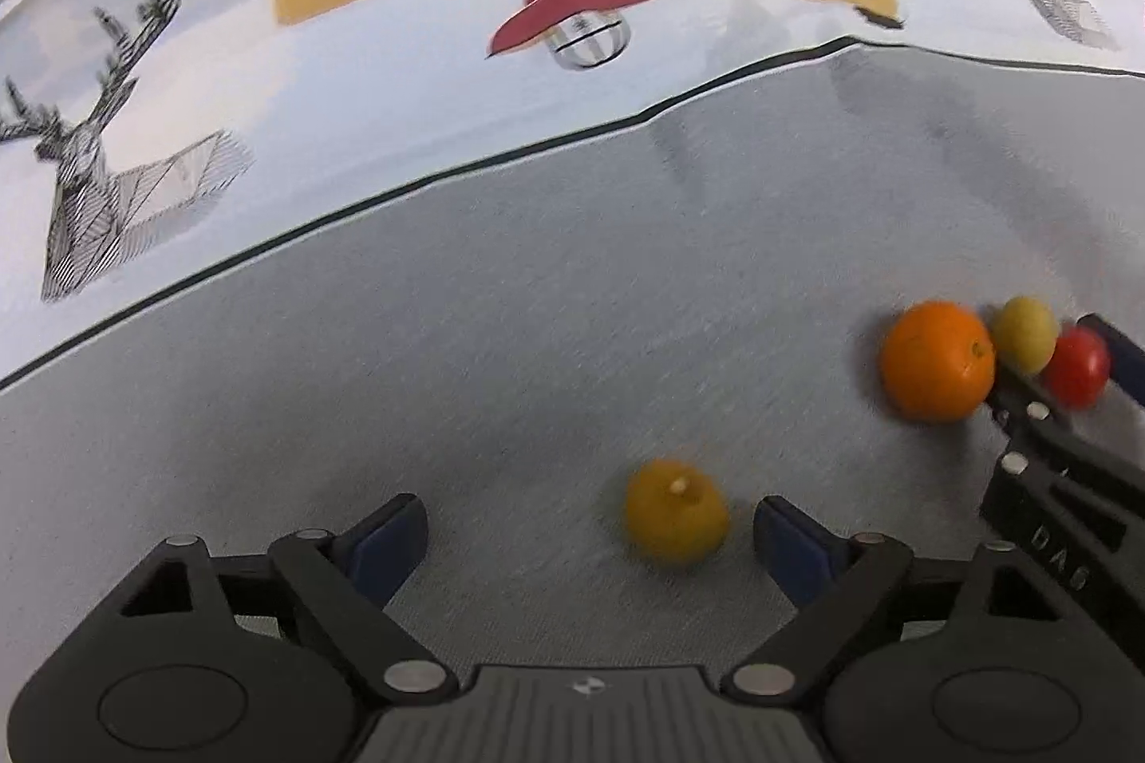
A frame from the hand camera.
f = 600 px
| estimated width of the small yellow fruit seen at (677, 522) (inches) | 1 |
